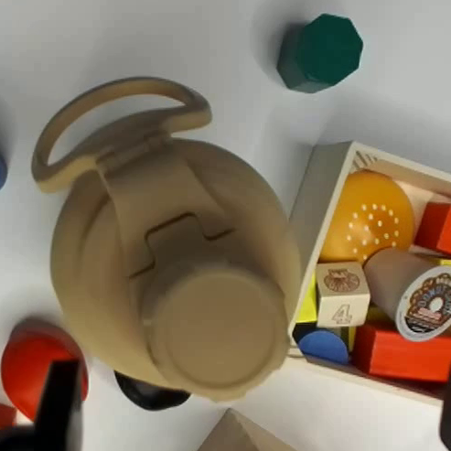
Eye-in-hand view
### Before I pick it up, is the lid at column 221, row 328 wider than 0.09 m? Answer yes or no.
No.

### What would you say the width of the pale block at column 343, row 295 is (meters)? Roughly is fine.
0.03 m.

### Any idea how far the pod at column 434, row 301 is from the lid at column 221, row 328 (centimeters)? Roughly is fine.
27 cm.

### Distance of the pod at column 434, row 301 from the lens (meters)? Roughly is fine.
0.40 m.

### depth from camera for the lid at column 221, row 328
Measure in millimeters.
181 mm.

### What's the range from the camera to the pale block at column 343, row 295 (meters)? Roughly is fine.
0.41 m.

